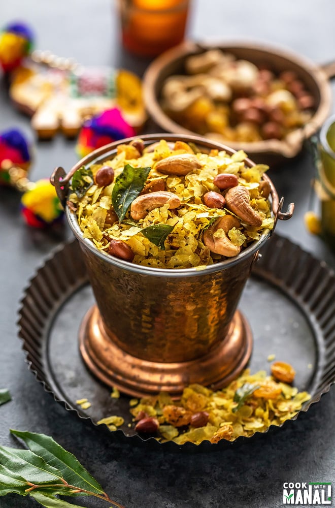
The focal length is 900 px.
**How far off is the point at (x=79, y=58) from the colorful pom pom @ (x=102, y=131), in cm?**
20.0 centimeters

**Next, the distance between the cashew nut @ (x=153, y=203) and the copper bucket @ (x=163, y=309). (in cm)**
5.6 centimeters

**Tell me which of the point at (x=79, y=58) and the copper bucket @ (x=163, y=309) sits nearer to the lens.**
the copper bucket @ (x=163, y=309)

